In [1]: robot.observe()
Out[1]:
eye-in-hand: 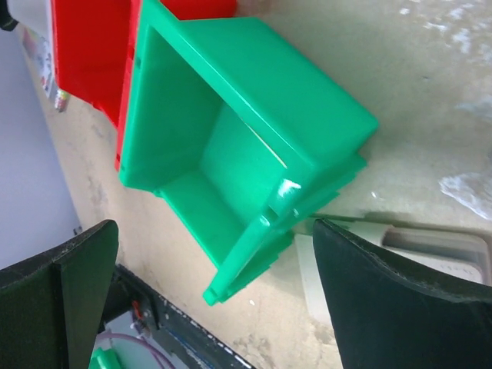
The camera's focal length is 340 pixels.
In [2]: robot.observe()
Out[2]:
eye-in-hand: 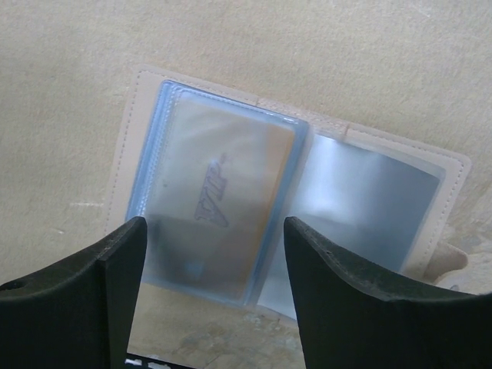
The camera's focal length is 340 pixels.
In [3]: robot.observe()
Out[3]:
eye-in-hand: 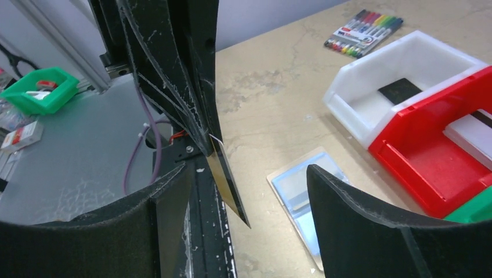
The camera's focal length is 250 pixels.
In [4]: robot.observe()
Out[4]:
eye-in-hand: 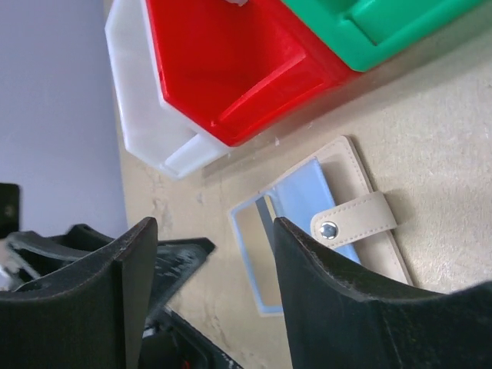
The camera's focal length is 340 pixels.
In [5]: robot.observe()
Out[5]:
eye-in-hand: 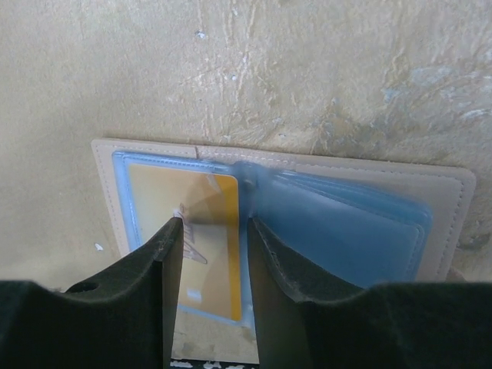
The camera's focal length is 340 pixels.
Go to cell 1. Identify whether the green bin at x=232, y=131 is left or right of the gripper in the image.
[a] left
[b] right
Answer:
[b]
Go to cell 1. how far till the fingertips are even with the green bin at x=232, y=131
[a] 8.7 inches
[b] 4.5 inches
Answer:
[b]
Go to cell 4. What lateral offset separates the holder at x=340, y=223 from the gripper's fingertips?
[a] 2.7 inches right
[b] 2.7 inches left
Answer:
[a]
